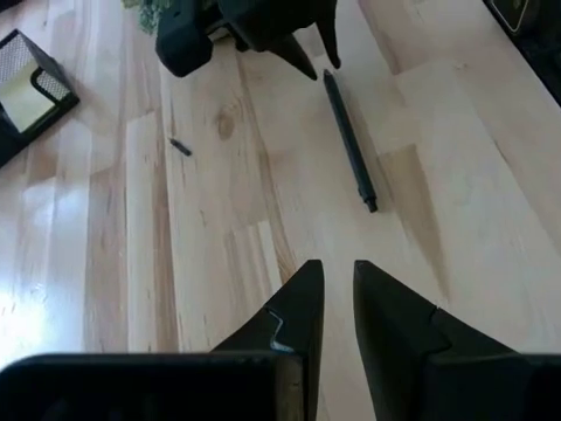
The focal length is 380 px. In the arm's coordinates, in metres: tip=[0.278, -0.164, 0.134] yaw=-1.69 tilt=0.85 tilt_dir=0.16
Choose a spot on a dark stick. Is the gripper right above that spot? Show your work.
Dark stick: pixel (368, 194)
Where the gripper would land: (396, 343)
Offset right in the picture ~ -0.009 m
Offset up in the picture ~ 0.103 m
Picture right, in the arm's axes = (cos(yaw), sin(yaw)) = (cos(-1.69), sin(-1.69)) = (-0.119, -0.993)
Picture up, in the arm's axes = (-sin(yaw), cos(yaw)) = (0.993, -0.119)
Move = offset right * picture right + offset up * picture up = -0.009 * (-0.119, -0.993) + 0.103 * (0.993, -0.119) = (0.103, -0.003) m
Target = tip + move = (0.278, -0.164) + (0.103, -0.003) = (0.381, -0.167) m
Length of the move = sqrt(0.103**2 + (-0.003)**2) = 0.103 m
Lined up (within 0.02 m)? 0.103 >= 0.02, so no
